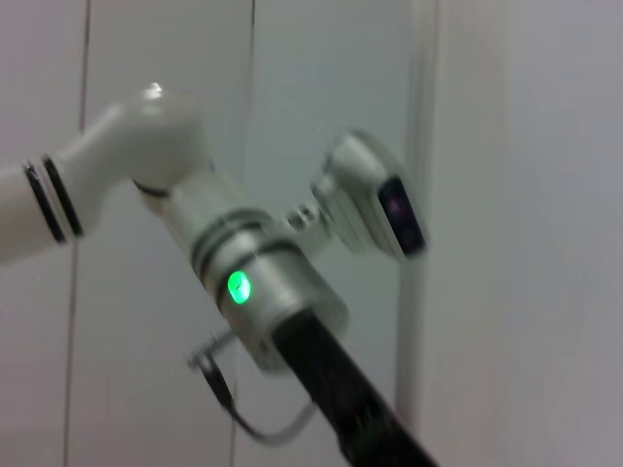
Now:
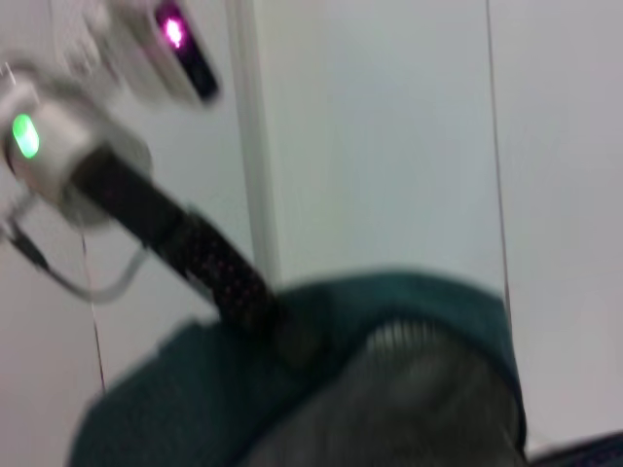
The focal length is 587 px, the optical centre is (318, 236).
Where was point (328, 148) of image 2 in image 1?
[499, 254]
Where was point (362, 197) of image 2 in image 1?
[533, 316]
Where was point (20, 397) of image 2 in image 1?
[163, 442]
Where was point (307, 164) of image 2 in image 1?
[472, 265]
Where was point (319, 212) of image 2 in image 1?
[480, 318]
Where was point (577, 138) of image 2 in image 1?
out of view
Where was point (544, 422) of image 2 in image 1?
out of view
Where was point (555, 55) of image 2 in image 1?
out of view
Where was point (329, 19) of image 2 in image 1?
[518, 127]
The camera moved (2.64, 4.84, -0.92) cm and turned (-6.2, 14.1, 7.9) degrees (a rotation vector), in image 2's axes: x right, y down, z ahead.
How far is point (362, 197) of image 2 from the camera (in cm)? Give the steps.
Same point in image 1: (533, 316)
Lens distortion: small
Without the rotation = (533, 316) rotated by (6.2, -14.1, -7.9) degrees = (383, 230)
Disparity in y = 230 − 197 = 33 px
Pixels from centre = 230 − 236 = -6 px
Depth = (focal length × move down − pixels from centre × move ahead) / disparity = (587 × 4.84 − (-6) × (-0.92)) / 33 = (2841.08 − 5.52) / 33 = 2835.56 / 33 = 85.9 cm
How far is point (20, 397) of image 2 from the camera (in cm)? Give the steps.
Same point in image 1: (163, 442)
Lens distortion: small
Without the rotation = (163, 442) rotated by (6.2, -14.1, -7.9) degrees = (32, 419)
Disparity in y = 419 − 397 = 22 px
Pixels from centre = 419 − 236 = 183 px
Depth = (focal length × move down − pixels from centre × move ahead) / disparity = (587 × 4.84 − 183 × (-0.92)) / 22 = (2841.08 − (-168.36)) / 22 = 3009.44 / 22 = 136.8 cm
